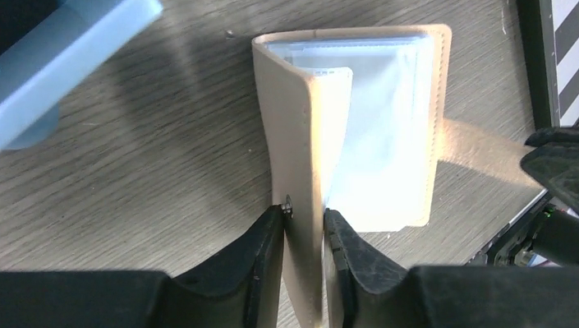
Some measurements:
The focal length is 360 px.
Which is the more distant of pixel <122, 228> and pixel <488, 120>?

pixel <488, 120>

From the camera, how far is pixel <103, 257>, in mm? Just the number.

149

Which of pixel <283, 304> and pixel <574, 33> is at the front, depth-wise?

pixel <283, 304>

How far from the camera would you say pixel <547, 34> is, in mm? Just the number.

244

